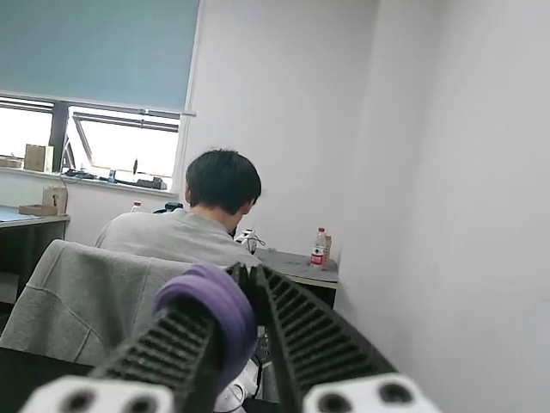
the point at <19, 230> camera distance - 2.15 m
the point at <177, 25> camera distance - 2.26 m
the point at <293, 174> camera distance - 2.16 m
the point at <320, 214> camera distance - 2.12 m
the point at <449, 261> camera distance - 1.26 m
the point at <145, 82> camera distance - 2.29 m
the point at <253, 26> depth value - 2.19 m
